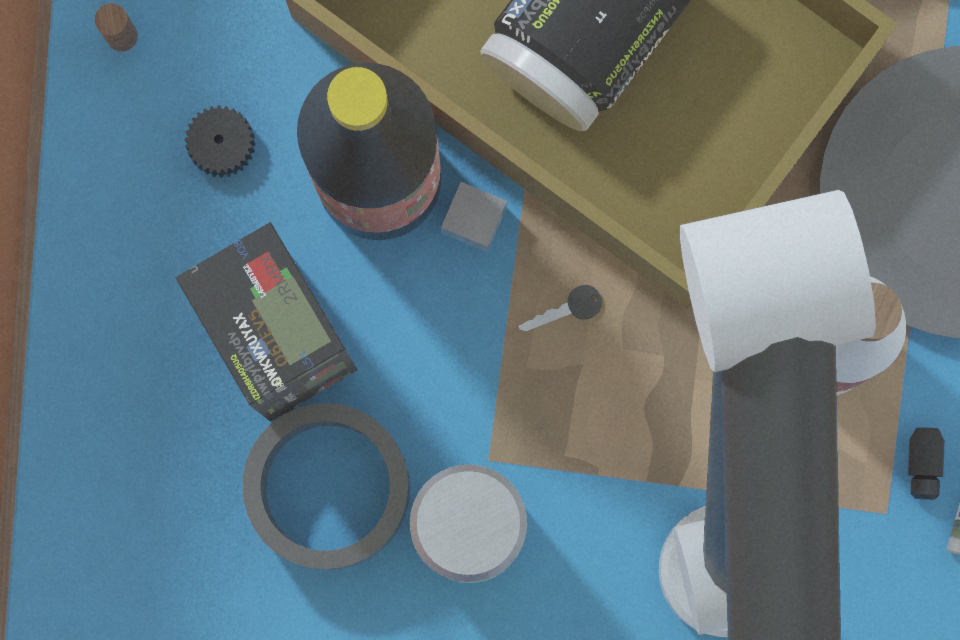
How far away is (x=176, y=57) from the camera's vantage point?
1835 mm

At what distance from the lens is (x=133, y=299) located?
5.976 ft

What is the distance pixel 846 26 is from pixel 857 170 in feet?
0.28

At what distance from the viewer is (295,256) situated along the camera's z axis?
5.982 ft

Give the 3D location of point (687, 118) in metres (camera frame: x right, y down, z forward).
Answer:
(0.126, -0.122, 1.826)

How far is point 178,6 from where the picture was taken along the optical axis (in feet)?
6.03

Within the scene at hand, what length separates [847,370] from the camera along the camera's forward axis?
1665mm

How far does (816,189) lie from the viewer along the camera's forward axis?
1.82 metres

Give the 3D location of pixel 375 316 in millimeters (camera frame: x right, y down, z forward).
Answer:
(-63, -2, 1820)

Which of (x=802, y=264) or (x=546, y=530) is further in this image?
(x=546, y=530)

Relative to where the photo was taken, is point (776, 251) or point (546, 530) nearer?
point (776, 251)

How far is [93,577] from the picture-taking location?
1.81 m

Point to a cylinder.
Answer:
(116,27)

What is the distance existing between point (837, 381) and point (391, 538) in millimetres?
286

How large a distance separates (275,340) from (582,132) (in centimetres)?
27.1

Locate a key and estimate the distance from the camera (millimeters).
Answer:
(573, 306), 1816 millimeters

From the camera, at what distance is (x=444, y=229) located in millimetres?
1798

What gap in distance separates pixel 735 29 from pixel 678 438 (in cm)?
25.2

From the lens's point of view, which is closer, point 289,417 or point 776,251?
point 776,251
